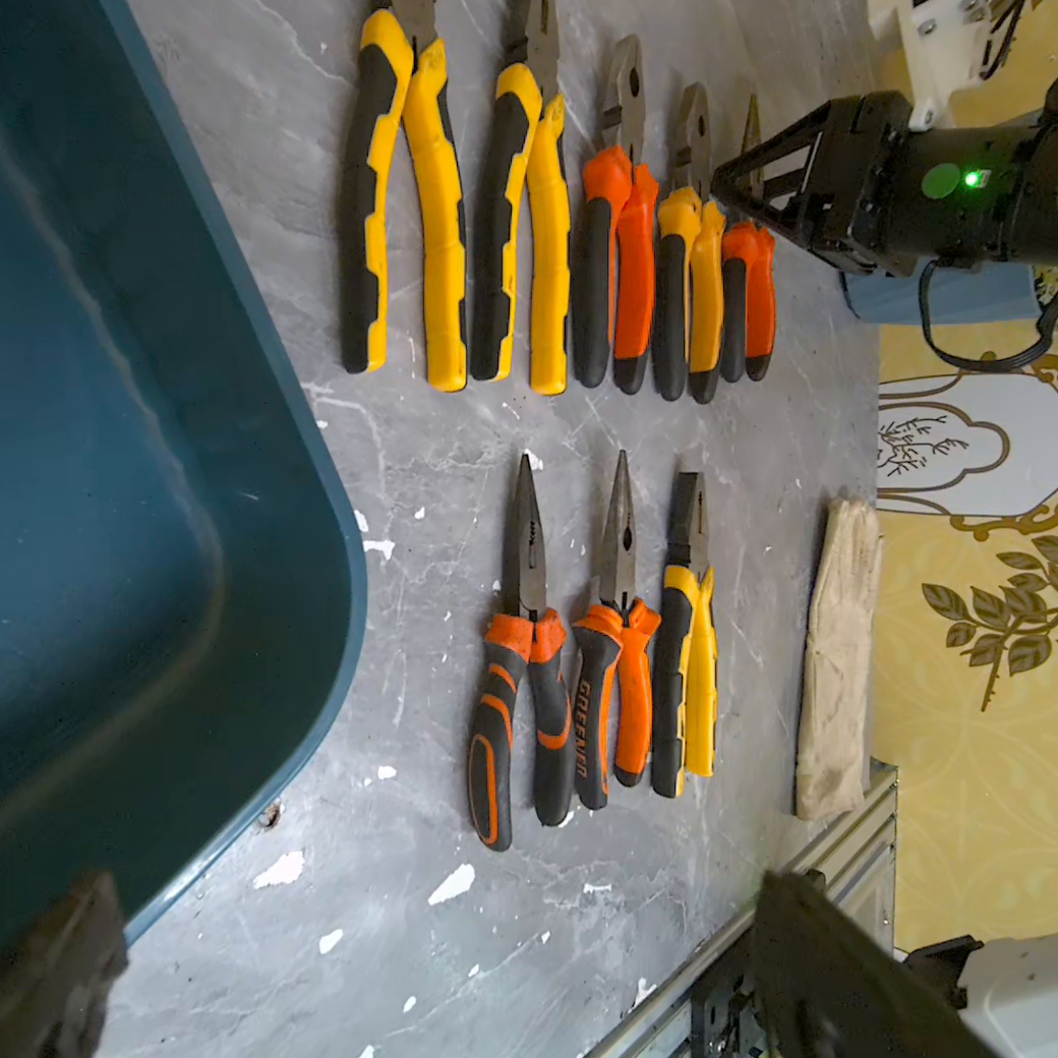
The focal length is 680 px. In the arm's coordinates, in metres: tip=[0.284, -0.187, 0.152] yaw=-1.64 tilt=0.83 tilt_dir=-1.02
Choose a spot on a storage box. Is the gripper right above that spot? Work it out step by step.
Storage box: pixel (82, 484)
Going straight down, the gripper lands at: (115, 699)
Offset right in the picture ≈ -0.008 m
Offset up in the picture ≈ 0.059 m
Picture right, in the arm's axes = (cos(yaw), sin(yaw)) = (cos(-1.64), sin(-1.64)) = (-0.069, -0.998)
Picture up, in the arm's axes = (-sin(yaw), cos(yaw)) = (0.998, -0.069)
Move = offset right · picture right + offset up · picture up = -0.008 · (-0.069, -0.998) + 0.059 · (0.998, -0.069) = (0.059, 0.004) m
New position = tip + move = (0.284, -0.187) + (0.059, 0.004) = (0.343, -0.183) m
Distance to move = √(0.059² + 0.004²) = 0.059 m
Lined up (within 0.02 m)? 0.059 ≥ 0.02, so no
